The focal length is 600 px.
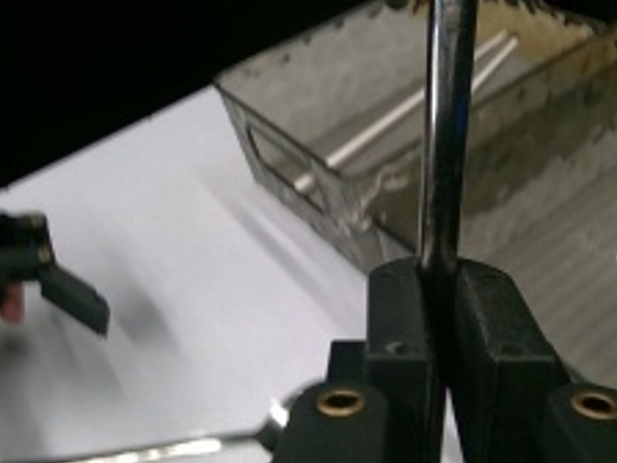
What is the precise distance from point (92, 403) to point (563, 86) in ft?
1.015

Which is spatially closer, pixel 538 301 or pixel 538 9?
pixel 538 301

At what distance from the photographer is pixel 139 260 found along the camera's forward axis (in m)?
0.402

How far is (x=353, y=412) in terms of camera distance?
0.215ft

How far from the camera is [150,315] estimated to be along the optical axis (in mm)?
362

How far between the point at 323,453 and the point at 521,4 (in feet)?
1.602

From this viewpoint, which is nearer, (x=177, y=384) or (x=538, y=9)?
(x=177, y=384)

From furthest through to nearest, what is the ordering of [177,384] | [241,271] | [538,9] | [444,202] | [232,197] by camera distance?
[538,9] → [232,197] → [241,271] → [177,384] → [444,202]

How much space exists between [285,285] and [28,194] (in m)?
0.257

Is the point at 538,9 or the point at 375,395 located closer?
the point at 375,395

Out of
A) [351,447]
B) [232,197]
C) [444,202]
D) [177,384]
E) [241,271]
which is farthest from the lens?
[232,197]

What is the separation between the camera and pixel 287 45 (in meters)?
0.404

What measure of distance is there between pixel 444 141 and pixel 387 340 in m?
0.031

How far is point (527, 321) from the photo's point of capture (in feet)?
0.253

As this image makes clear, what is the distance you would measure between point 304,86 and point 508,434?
376mm

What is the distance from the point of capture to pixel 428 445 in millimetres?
76

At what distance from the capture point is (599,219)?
0.321 meters

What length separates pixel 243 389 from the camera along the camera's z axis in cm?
30.4

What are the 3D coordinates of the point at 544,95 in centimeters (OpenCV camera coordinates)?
(13.0, -7.6, 32.3)

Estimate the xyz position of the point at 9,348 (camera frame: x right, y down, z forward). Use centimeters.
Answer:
(-17.7, 7.0, 37.3)

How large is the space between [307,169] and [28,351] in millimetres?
198

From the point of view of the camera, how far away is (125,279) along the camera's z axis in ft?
1.285

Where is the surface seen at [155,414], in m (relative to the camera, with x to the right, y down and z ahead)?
(-0.076, 0.093, 0.308)
